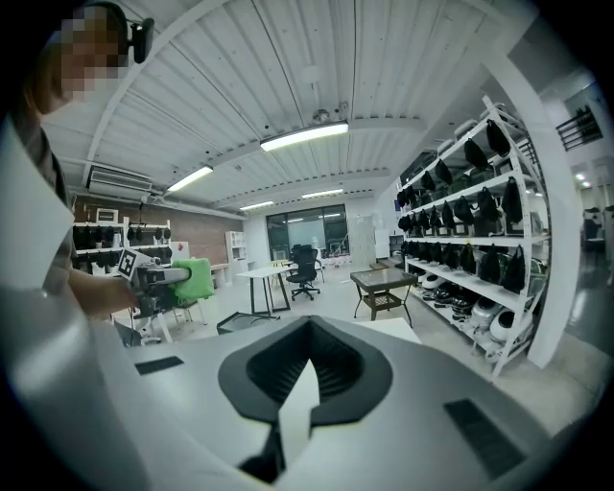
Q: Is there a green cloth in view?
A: yes
